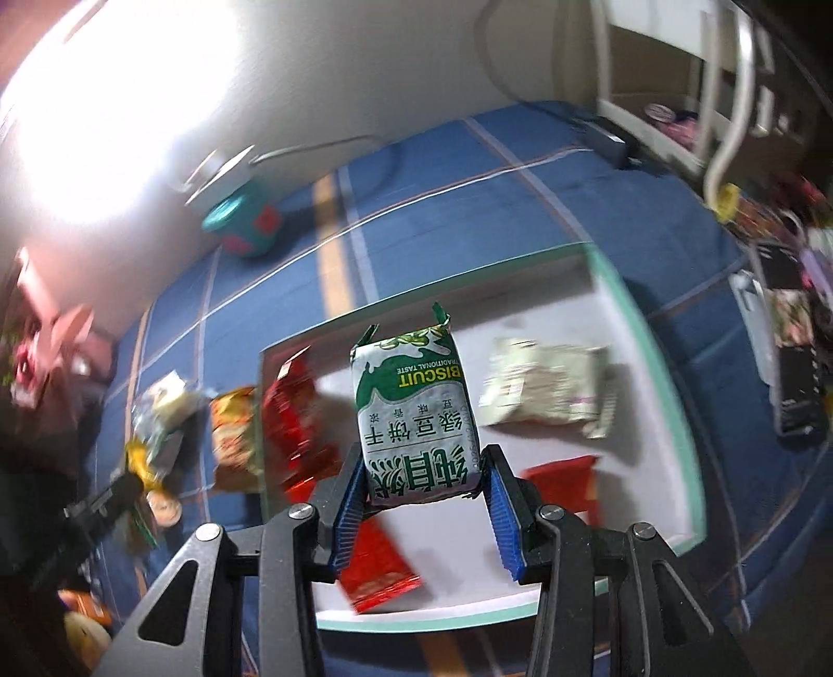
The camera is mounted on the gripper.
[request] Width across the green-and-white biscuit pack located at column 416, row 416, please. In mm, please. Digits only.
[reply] 39
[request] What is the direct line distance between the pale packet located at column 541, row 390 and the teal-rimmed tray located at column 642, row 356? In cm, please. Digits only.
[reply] 8.3
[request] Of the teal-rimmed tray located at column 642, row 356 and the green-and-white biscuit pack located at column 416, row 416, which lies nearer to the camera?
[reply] green-and-white biscuit pack
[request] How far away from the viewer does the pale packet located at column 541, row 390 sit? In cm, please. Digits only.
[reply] 19.4
